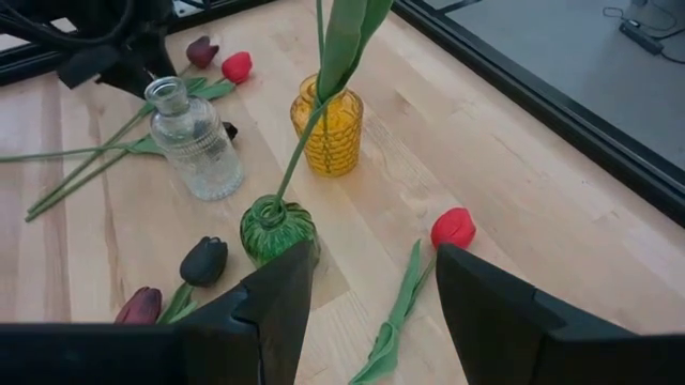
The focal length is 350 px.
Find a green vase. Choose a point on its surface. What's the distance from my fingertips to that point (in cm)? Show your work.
Where the fingertips would meet: pixel (377, 253), depth ≈ 10.9 cm
Green vase: pixel (276, 224), depth ≈ 27.4 cm
Ahead = object depth − fingertip depth = 27.4 − 10.9 = 16.5 cm
Right of the fingertips ≈ -6.4 cm
Down from the fingertips ≈ 0.5 cm
Distance = √(ahead² + right² + down²) = √(16.5² + (-6.4)² + 0.5²) = 17.7 cm
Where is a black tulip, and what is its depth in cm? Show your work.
Position in the image: (203, 265)
Edges: (190, 251), (222, 273)
Span in pixels = √((222 − 190)² + (273 − 251)²) = 39 px
Physical span ≈ 3.4 cm
Distance = focal length × physical span / span in pixels = 350 × 3.4 / 39 = 30.5 cm
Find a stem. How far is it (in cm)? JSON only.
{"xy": [56, 197], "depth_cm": 39.1}
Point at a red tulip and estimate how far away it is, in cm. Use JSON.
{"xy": [141, 310], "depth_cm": 27.3}
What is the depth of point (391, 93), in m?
0.46
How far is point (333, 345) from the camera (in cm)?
28.0
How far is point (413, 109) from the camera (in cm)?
43.6
